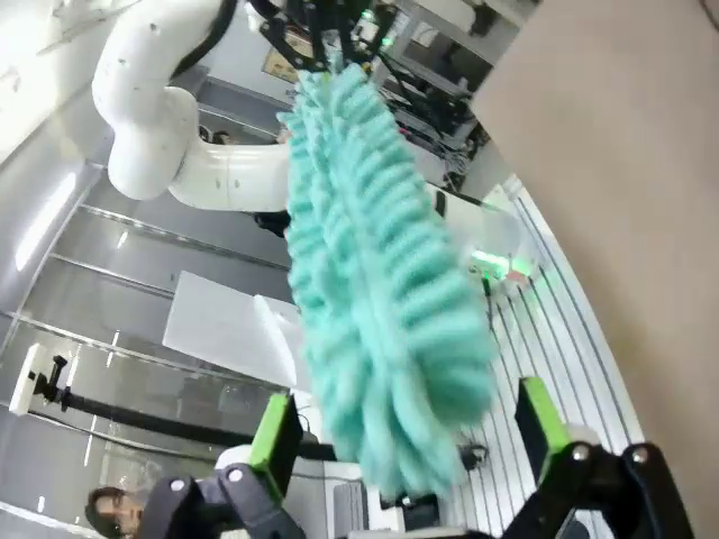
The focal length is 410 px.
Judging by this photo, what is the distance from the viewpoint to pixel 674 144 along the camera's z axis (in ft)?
1.033

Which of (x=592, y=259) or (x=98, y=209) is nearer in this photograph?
(x=592, y=259)

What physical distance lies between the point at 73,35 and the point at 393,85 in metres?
2.028

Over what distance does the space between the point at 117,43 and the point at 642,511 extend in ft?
1.884

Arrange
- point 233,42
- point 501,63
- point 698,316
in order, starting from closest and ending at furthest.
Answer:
1. point 698,316
2. point 501,63
3. point 233,42

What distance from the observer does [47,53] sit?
160.4cm

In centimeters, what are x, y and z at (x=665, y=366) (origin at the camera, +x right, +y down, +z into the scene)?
(28.8, 7.8, 29.3)

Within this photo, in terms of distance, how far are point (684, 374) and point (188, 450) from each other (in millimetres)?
2427

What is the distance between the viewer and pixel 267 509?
0.090 meters

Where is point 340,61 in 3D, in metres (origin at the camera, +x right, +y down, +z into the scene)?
(-0.009, -0.177, 0.297)

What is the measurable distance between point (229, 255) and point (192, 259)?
30.0 centimetres

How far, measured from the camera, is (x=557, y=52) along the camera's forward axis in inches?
19.74

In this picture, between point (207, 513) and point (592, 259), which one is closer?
point (207, 513)

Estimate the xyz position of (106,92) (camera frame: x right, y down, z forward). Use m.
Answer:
(-0.303, -0.233, 0.405)

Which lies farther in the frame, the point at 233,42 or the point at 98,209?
the point at 233,42

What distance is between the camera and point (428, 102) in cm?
191.8

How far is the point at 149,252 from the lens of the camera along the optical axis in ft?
8.787

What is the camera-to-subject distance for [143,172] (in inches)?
18.84

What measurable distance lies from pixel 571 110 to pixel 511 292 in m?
0.331

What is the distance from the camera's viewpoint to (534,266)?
0.646m

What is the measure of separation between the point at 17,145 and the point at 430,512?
8.427 feet

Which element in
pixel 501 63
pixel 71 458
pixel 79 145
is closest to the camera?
pixel 501 63

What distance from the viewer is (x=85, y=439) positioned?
1.851 m
